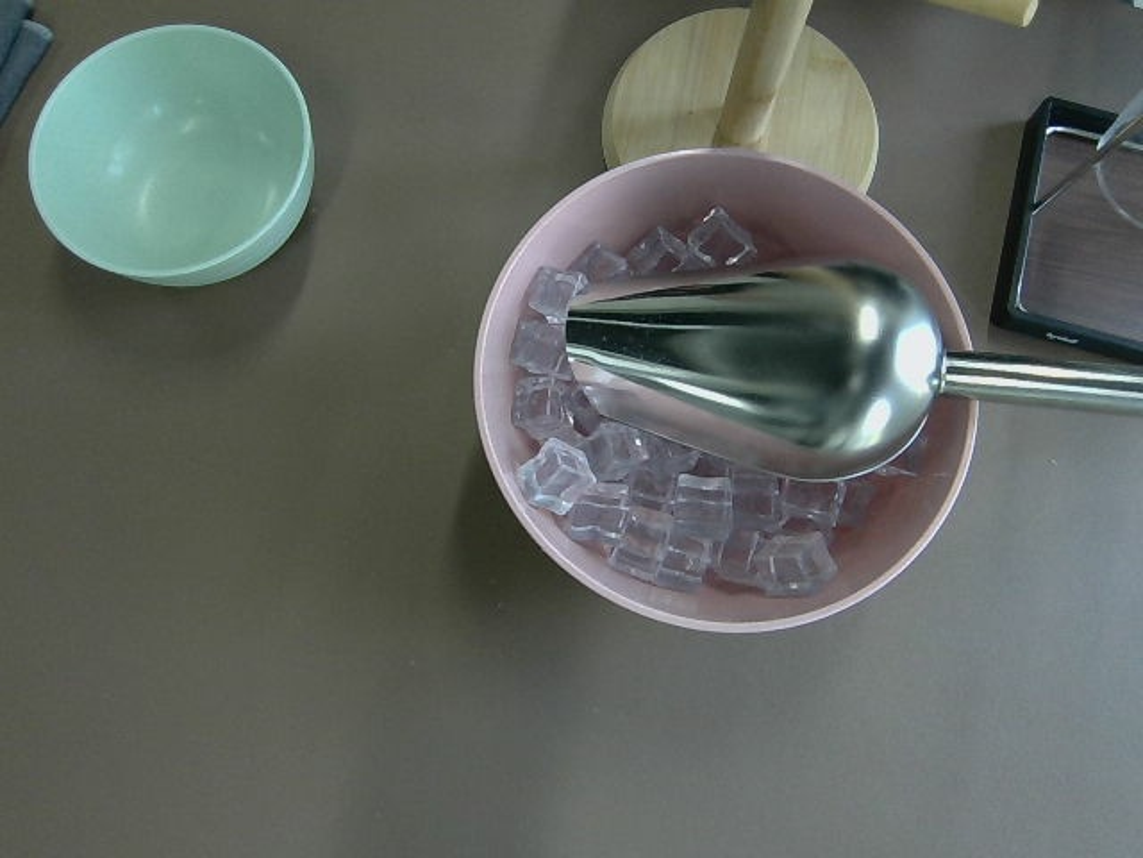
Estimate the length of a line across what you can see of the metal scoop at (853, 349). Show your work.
Real size ≈ 8.1 cm
Edges: (847, 264), (863, 472)
Size in pixels = √((863 − 847)² + (472 − 264)²) = 209 px
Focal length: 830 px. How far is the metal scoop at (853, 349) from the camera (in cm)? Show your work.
Depth = focal length × real size ÷ size in pixels = 830 × 8.1 ÷ 209 = 32.2 cm
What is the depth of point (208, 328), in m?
0.430
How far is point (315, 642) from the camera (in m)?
0.394
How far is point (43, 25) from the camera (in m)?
0.471
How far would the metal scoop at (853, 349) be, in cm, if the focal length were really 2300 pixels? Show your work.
Depth = focal length × real size ÷ size in pixels = 2300 × 8.1 ÷ 209 = 89.1 cm
